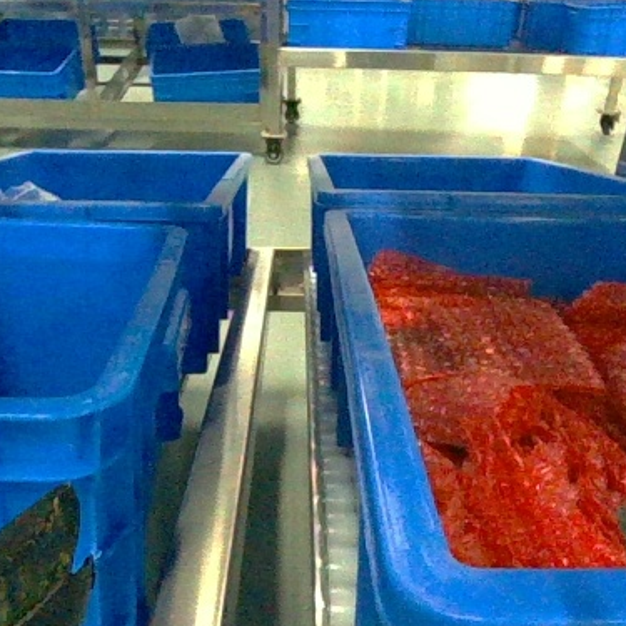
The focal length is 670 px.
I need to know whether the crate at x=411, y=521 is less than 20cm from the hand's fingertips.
Yes.
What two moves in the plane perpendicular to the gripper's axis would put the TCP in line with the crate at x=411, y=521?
Right 2.4cm, down 5.8cm.
